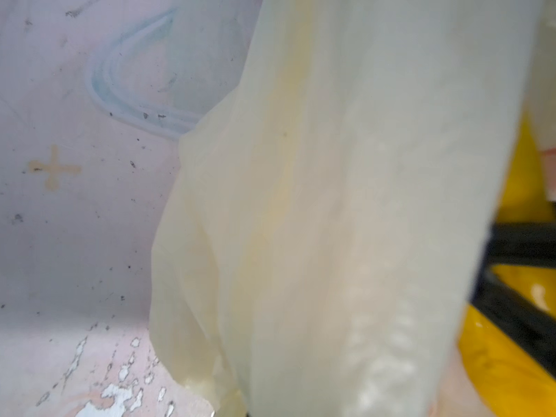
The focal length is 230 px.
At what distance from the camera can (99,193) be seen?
5.34 inches

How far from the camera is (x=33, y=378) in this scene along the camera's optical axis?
121 mm

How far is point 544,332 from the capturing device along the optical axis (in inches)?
2.45

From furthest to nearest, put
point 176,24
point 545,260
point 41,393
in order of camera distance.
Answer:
1. point 176,24
2. point 41,393
3. point 545,260

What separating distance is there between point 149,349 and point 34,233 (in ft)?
0.28

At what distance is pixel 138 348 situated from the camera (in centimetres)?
13.4

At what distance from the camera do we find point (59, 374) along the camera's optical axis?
0.12 meters

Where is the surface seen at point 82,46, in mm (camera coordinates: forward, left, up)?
(140, 114, 89)

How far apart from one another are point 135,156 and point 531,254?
0.599 feet

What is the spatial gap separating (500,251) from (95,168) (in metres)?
0.19

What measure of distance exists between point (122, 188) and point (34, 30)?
9.4 centimetres

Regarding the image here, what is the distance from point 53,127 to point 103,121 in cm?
2.5

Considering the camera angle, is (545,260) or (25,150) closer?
(545,260)

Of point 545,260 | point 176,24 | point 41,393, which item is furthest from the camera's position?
point 176,24

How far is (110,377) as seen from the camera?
129mm

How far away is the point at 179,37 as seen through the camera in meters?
0.15

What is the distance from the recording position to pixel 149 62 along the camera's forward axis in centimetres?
14.9

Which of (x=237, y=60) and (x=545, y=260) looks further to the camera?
(x=237, y=60)

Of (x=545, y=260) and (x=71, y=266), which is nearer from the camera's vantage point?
(x=545, y=260)

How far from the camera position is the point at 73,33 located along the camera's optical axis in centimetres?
14.0

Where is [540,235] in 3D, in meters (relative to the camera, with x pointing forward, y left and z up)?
(0.066, -0.076, -0.007)

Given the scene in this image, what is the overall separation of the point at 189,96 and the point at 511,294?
0.586 feet

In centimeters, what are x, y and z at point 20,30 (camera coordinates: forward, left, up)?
(13.3, 14.2, 9.2)
